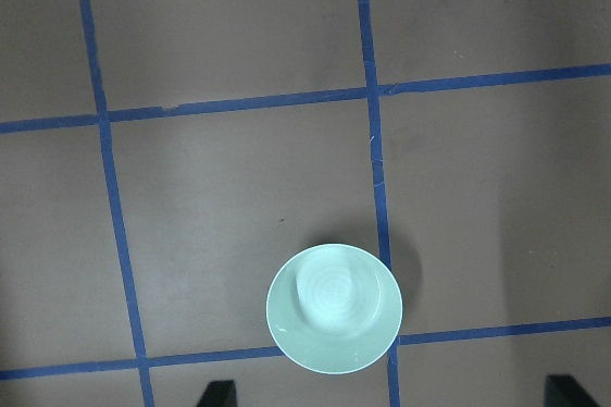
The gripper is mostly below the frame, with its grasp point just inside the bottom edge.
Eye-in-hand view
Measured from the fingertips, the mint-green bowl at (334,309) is 13 in away.
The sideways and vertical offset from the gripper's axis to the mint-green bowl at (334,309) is 1 in to the left and 3 in down.
